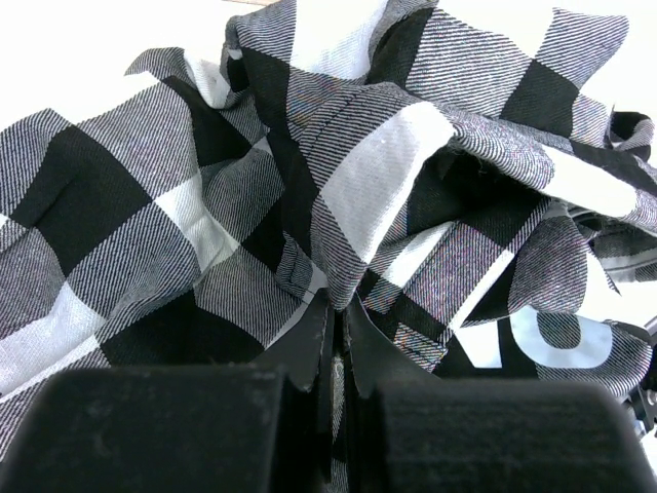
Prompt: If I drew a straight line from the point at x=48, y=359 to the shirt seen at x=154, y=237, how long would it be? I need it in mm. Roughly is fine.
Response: Around 55 mm, point to point.

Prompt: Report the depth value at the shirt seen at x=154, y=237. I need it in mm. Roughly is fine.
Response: The depth is 150 mm.

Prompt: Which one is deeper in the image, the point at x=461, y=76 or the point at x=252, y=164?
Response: The point at x=252, y=164, it's more distant.

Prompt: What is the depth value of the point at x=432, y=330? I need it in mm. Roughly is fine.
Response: Its depth is about 132 mm.

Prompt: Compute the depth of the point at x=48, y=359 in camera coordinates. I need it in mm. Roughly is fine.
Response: Around 138 mm.

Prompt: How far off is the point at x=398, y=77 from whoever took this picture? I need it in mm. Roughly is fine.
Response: Maybe 124 mm.

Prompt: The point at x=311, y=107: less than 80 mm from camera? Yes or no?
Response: no

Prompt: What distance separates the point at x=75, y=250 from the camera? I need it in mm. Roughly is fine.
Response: Looks like 144 mm.

